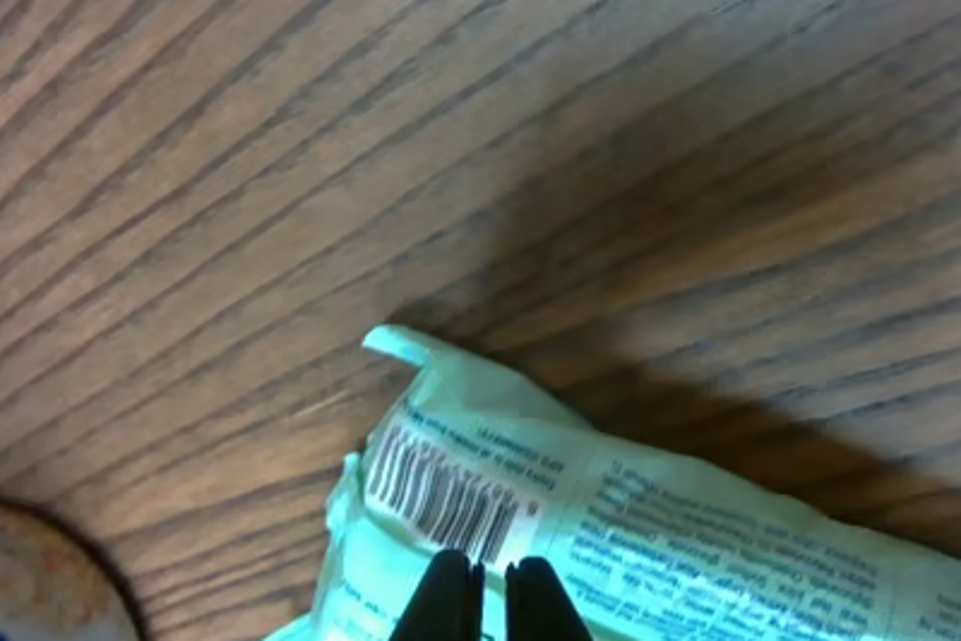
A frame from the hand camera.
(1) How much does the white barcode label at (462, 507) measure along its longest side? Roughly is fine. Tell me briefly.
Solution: The span of the white barcode label at (462, 507) along its longest direction is 3 cm.
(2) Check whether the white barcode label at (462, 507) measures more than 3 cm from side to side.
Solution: no
